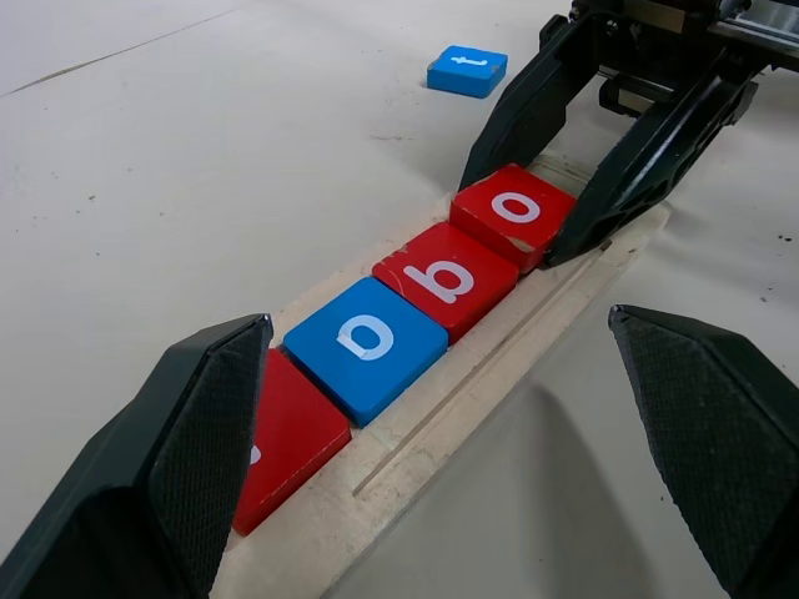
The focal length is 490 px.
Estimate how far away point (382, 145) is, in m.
0.201
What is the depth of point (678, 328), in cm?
8.1
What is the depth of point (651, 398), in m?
0.089
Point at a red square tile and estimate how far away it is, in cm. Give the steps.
Position in the image: (514, 212)
Endpoints: (469, 187), (554, 239)
Apparent size = sqrt((554 - 469)^2 + (239 - 187)^2) = 100 px
Actual size ≈ 3.1 cm
Depth = focal length * actual size / apparent size = 490 * 3.1 / 100 = 15.2 cm
